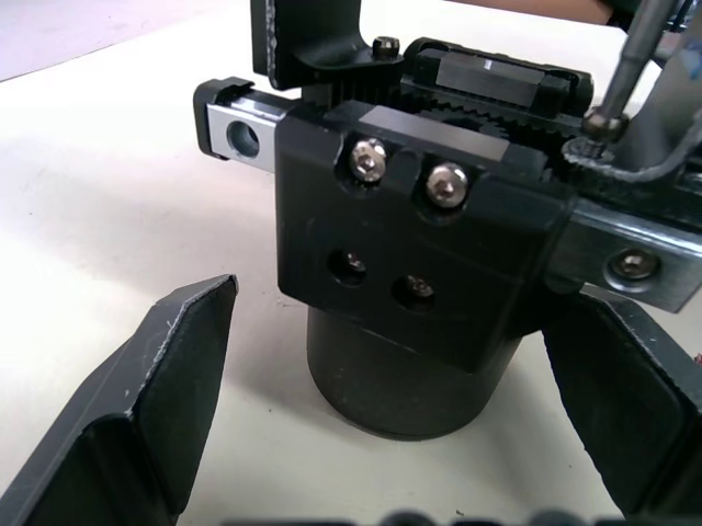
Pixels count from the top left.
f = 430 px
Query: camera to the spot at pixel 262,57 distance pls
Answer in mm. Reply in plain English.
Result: The depth of the spot at pixel 262,57 is 68 mm.
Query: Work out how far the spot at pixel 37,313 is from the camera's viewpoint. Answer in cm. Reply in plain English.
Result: The spot at pixel 37,313 is at a depth of 11.5 cm.
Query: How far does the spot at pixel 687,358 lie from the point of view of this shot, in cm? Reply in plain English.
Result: The z-distance from the camera to the spot at pixel 687,358 is 6.3 cm.
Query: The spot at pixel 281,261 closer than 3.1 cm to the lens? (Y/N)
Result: N.
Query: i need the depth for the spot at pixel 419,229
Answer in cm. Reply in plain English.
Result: From where the picture was taken, the spot at pixel 419,229 is about 5.4 cm away.
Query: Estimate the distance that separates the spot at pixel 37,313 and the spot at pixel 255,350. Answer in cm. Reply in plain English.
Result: The direct distance between the spot at pixel 37,313 and the spot at pixel 255,350 works out to 6.1 cm.
